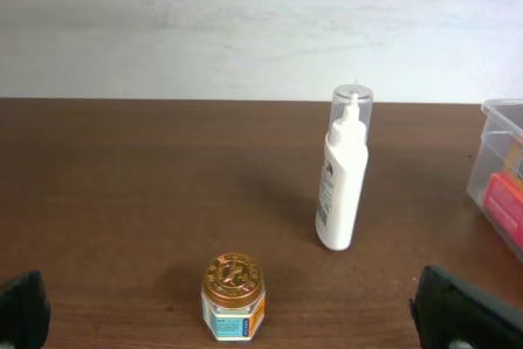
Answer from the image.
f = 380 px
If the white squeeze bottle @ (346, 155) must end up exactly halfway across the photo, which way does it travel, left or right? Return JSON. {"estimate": "left"}
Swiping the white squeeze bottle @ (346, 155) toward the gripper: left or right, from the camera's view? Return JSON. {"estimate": "left"}
